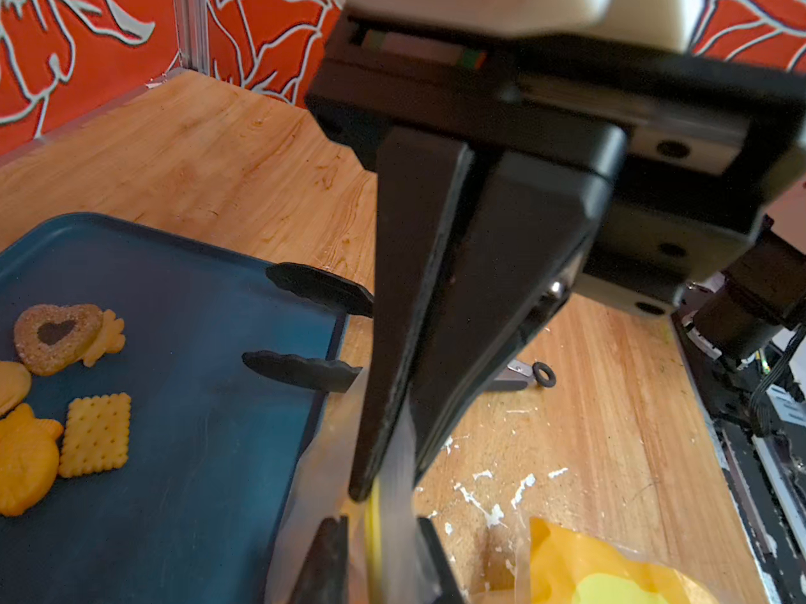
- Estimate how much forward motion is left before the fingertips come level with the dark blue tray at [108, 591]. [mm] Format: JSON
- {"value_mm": 66}
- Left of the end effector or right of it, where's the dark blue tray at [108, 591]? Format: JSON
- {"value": "left"}
